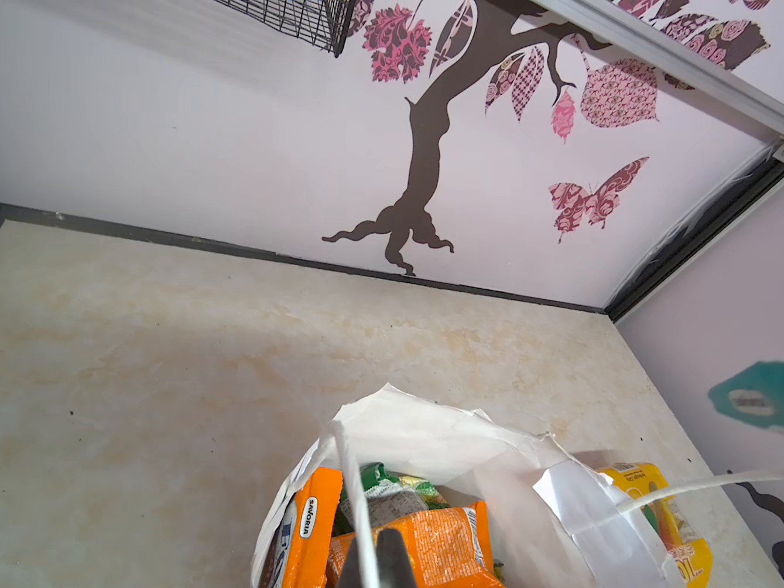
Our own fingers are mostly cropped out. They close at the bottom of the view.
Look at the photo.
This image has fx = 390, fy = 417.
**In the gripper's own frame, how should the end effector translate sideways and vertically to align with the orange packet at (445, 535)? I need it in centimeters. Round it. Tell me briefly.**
Shift 5 cm right and 16 cm down.

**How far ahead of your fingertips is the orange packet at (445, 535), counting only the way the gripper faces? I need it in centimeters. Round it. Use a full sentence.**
Along the tool axis, the orange packet at (445, 535) sits beyond the tool tip by 13 cm.

